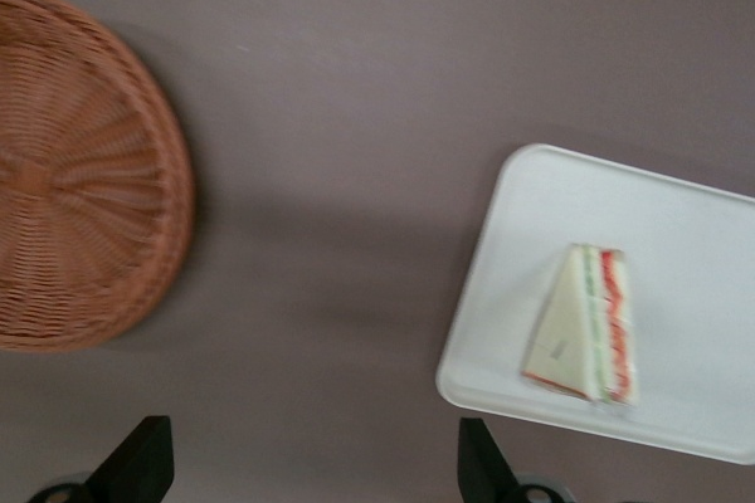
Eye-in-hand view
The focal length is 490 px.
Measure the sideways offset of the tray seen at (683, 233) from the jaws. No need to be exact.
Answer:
right by 13 in
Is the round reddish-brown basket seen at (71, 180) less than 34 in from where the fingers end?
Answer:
yes
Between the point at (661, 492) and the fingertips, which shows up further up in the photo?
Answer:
the fingertips
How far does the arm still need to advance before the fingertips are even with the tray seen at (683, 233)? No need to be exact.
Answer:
12 in
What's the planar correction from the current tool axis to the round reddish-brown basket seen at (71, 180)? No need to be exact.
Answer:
left by 9 in / up by 3 in
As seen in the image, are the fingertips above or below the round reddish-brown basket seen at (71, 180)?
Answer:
below
